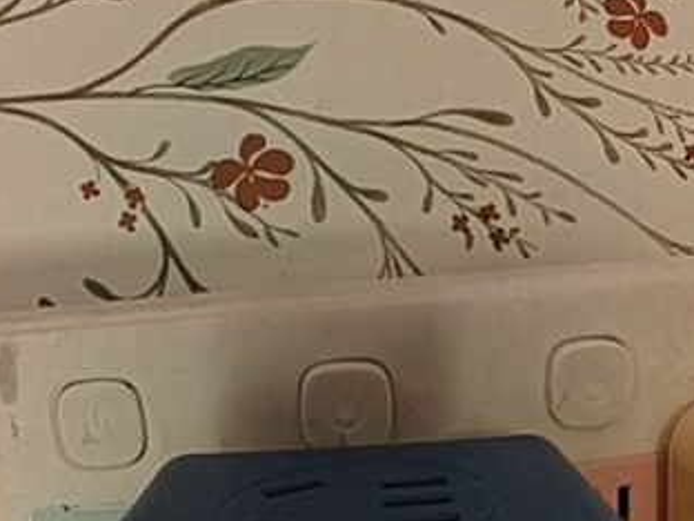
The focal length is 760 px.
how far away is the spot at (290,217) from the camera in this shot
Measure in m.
0.151
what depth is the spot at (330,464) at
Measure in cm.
10.6
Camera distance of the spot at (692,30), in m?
0.153
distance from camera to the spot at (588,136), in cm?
15.3
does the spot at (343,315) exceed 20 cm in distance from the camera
No.
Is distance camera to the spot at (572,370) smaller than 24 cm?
Yes.
